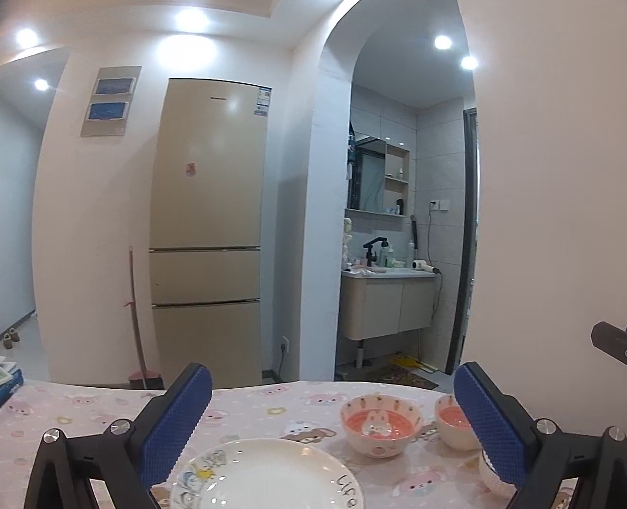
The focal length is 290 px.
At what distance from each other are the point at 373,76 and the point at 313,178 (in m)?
1.212

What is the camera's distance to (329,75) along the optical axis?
1492 millimetres

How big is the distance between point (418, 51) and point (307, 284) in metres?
1.730

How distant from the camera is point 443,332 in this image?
6.857 feet

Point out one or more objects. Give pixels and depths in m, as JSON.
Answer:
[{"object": "fridge", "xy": [211, 235], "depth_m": 1.240}]

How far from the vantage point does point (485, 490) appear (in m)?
0.234

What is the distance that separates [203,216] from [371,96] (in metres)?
1.779

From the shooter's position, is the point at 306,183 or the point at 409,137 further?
the point at 409,137

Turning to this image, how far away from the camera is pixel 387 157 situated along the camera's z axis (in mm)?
2227

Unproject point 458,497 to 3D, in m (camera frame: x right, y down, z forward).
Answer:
(0.176, 0.301, 0.233)

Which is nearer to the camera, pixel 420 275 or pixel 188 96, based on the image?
pixel 188 96

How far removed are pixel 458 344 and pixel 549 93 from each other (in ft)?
6.782

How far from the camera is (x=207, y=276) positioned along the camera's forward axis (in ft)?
4.084

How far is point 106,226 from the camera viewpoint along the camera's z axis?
1.401 m

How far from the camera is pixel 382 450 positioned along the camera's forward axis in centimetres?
31.1

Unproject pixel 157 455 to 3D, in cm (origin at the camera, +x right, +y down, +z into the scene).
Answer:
(-4.6, 5.6, 6.0)

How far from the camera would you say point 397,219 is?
2.339m
